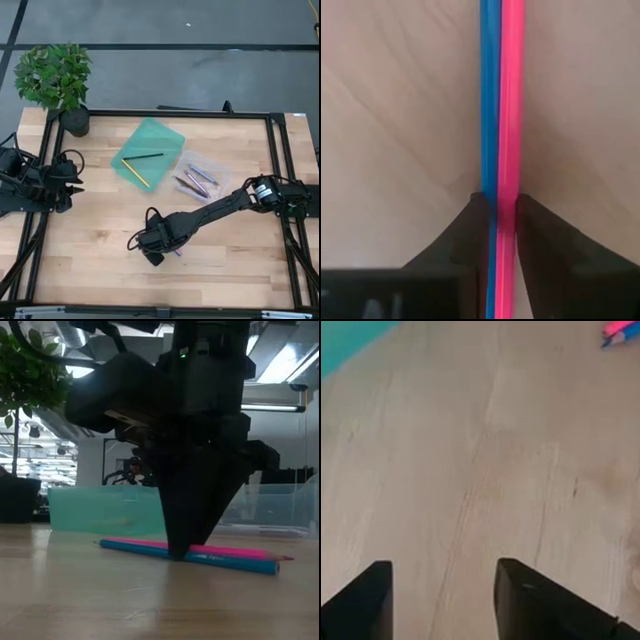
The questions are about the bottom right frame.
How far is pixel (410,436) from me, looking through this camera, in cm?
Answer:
approx. 28.4 centimetres
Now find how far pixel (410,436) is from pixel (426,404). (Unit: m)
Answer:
approx. 0.024 metres
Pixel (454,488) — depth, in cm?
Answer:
approx. 28.0 centimetres
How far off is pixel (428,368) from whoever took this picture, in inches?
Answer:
approx. 11.9 inches
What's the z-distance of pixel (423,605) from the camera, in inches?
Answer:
approx. 10.0 inches
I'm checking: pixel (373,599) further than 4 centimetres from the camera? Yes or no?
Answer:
yes
